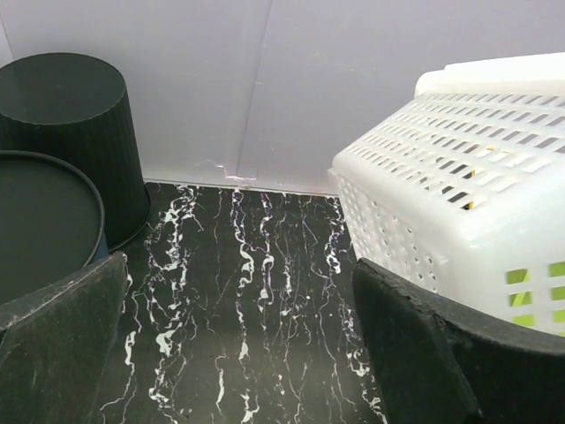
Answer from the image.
From the camera's viewpoint, the farther of the point at x=199, y=219 and the point at x=0, y=374 is the point at x=199, y=219.
Along the optical axis, the black ribbed cylinder at pixel x=65, y=132 lies beyond the point at x=27, y=343 by 0.396 meters.
From the viewpoint of this photo, the point at x=66, y=186 is 0.421 meters away.
From where the picture was taken, the point at x=281, y=162 is about 0.825 meters away.
Measured in 3D, the distance from the black ribbed cylinder at pixel x=65, y=132 to the point at x=199, y=219 is 0.328 meters.
distance from the point at x=258, y=185 to the point at x=27, y=343 is roughly 0.776 meters
The point at x=77, y=73 is at a depth of 0.533 meters.
The distance from the camera to the point at x=258, y=185 comes out to 0.843 meters.
